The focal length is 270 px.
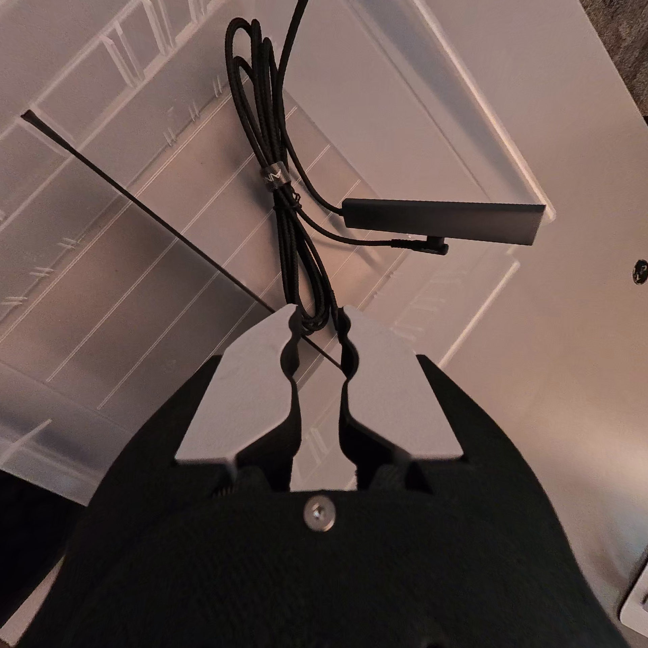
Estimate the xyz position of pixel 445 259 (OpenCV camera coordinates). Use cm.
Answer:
(8.7, -4.6, 19.6)

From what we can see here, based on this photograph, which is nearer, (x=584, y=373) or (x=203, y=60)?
(x=203, y=60)

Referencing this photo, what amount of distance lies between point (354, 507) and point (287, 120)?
0.241m

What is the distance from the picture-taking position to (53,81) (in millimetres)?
105

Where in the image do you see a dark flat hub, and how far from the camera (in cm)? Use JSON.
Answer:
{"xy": [445, 221], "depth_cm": 16.7}

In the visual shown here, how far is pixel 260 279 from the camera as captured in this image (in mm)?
210

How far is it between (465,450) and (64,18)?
7.38 inches

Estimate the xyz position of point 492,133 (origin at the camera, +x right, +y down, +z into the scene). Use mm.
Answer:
(86, -97, 138)

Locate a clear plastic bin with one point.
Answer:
(438, 105)

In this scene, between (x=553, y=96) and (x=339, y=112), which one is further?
(x=553, y=96)

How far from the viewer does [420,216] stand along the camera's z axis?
0.173 m

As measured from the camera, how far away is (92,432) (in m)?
0.190

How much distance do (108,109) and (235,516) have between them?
183mm

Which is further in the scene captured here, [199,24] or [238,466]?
[199,24]

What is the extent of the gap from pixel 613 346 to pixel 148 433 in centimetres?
50.9

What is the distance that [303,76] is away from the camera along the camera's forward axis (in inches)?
7.91

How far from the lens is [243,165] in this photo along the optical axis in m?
0.197

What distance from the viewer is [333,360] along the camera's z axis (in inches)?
8.91

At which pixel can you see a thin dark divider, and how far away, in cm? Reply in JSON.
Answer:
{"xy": [150, 211], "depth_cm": 17.6}

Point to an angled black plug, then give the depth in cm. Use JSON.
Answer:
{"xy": [434, 247], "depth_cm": 18.5}

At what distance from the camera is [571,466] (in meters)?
0.378
